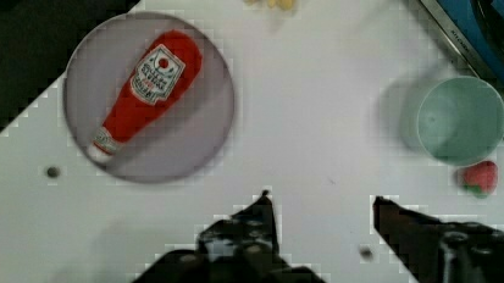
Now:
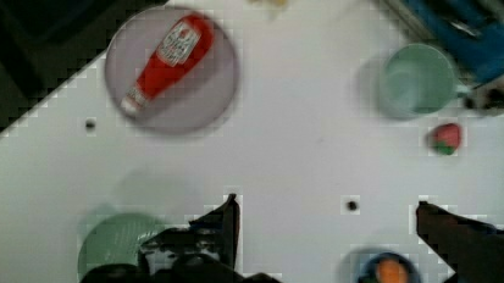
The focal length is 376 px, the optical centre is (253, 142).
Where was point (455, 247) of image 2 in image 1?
on the gripper
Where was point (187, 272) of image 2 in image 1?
on the gripper
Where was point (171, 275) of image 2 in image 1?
on the gripper
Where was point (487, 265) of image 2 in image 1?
on the gripper
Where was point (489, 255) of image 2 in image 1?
on the gripper
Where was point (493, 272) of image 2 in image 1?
on the gripper
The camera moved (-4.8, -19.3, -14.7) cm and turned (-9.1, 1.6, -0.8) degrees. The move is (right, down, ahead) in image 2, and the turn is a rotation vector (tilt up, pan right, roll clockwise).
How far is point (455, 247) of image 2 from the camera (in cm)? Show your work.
In image 1: it moves with the camera, so can't triangulate
Depth ≈ 14.1 cm
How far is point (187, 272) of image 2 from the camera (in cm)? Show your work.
In image 1: it moves with the camera, so can't triangulate
Depth ≈ 9.6 cm
